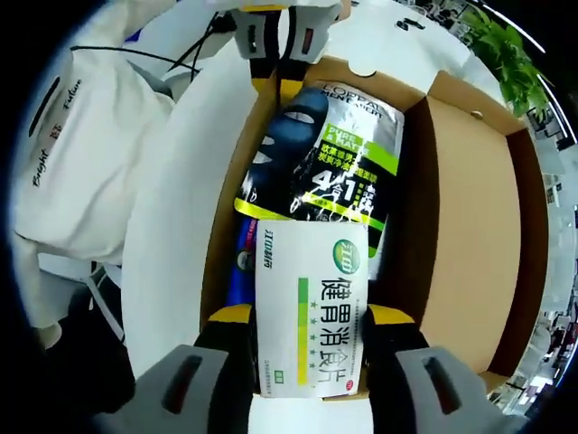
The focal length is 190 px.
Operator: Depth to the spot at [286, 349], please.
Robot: 8.7 centimeters.
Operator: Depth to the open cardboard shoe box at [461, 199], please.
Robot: 12.1 centimeters.
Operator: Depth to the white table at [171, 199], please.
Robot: 18.5 centimeters.
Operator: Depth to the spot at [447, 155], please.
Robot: 12.8 centimeters.
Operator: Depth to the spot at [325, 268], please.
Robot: 9.9 centimeters.
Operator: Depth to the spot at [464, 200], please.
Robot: 12.1 centimeters.
